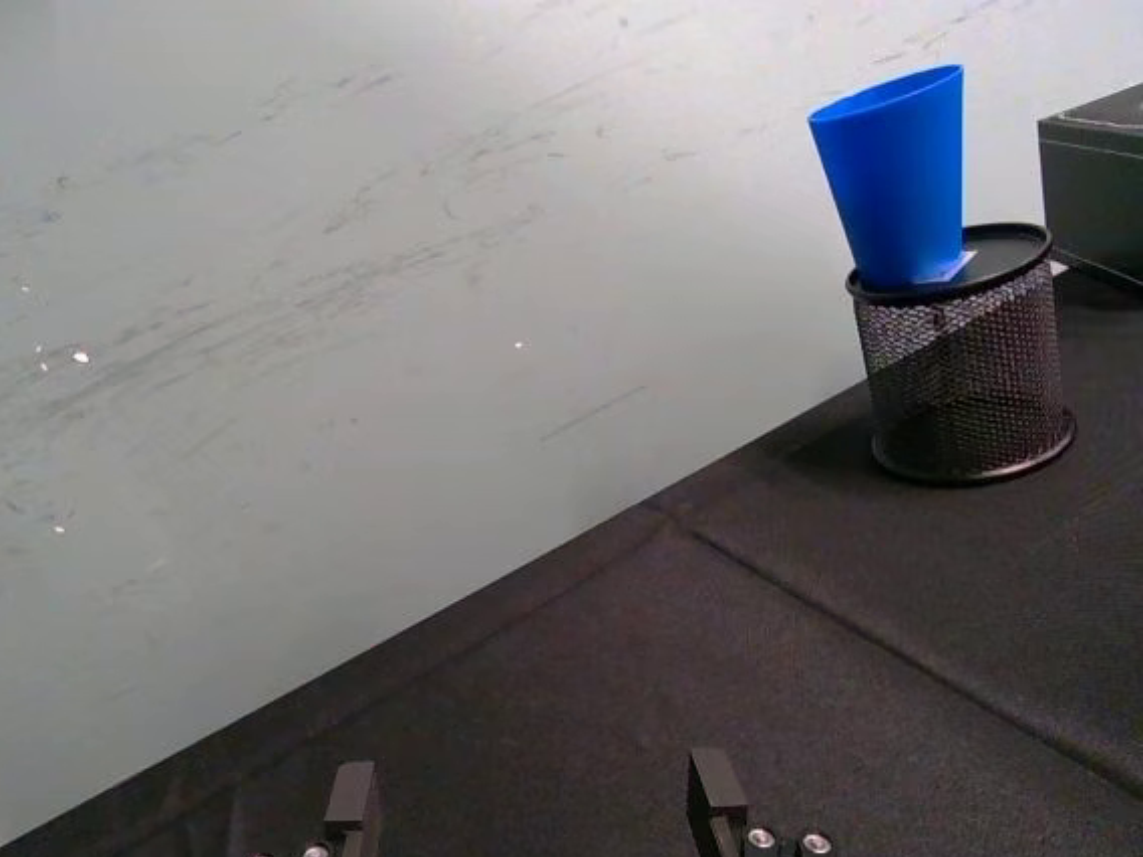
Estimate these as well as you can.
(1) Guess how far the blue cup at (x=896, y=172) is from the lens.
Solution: around 0.336 m
